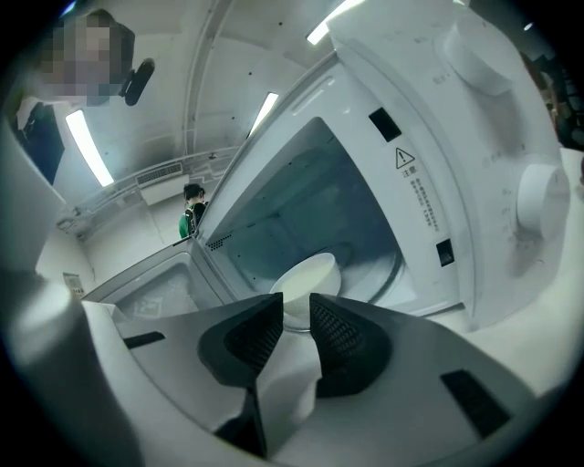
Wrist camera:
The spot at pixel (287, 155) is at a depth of 12.0 centimeters.
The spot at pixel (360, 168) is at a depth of 8.4 centimeters.
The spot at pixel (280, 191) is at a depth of 31.5 centimeters.
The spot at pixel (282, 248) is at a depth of 41.2 centimeters.
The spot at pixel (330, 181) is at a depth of 32.6 centimeters.
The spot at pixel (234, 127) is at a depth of 273.8 centimeters.
